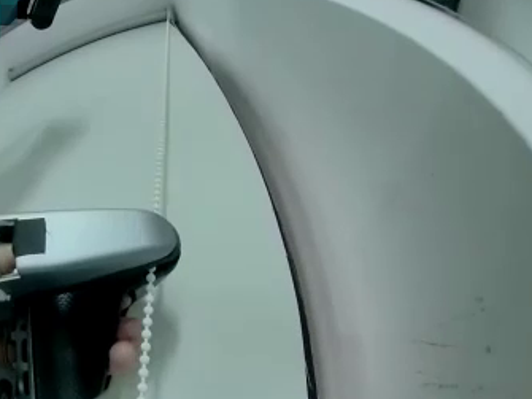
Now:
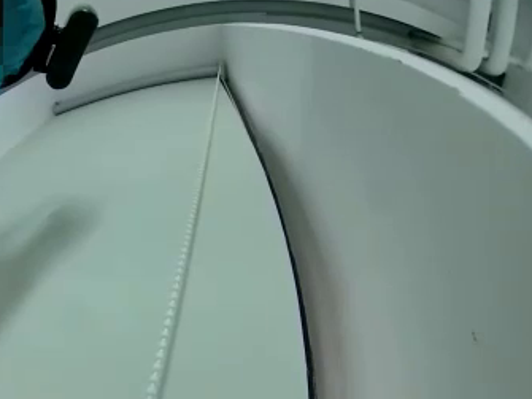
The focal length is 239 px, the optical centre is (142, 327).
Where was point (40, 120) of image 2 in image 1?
out of view
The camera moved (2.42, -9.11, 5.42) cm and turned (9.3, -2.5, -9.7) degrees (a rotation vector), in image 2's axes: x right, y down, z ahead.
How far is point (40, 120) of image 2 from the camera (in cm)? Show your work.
Same point in image 1: out of view, so can't triangulate
Depth ~ 73.7 cm
